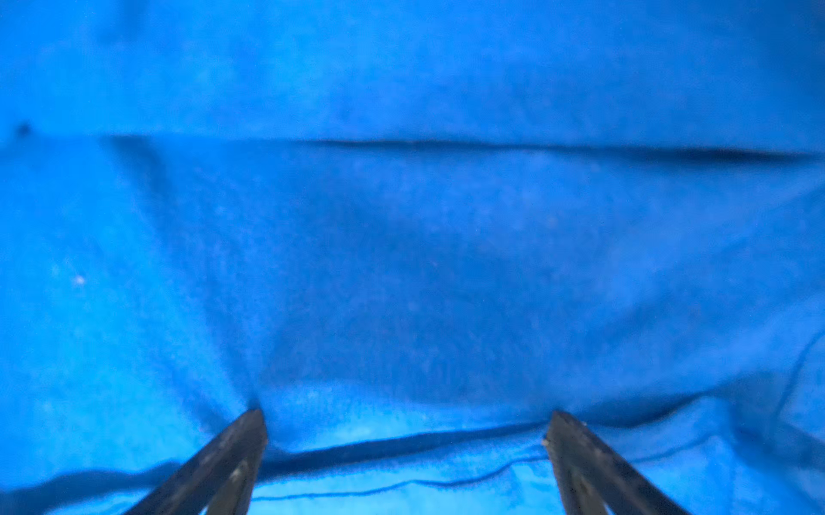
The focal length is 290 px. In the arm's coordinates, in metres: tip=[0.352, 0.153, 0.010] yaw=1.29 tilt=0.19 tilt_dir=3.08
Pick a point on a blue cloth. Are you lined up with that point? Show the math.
Blue cloth: at (414, 224)
Spot straight below the gripper: (398, 424)
Gap right in the picture ≈ 0.003 m
Gap up in the picture ≈ 0.061 m
Picture right, in the arm's axes = (cos(yaw), sin(yaw)) = (cos(1.29), sin(1.29)) = (0.277, 0.961)
Picture up, in the arm's axes = (-sin(yaw), cos(yaw)) = (-0.961, 0.277)
Move = gap right × picture right + gap up × picture up = 0.003 × (0.277, 0.961) + 0.061 × (-0.961, 0.277) = (-0.058, 0.020) m
New position = tip + move = (0.352, 0.153) + (-0.058, 0.020) = (0.294, 0.173) m
Distance to move = √((-0.058)² + 0.020²) = 0.061 m
Lined up (within 0.02 m)? 0.061 ≥ 0.02, so no
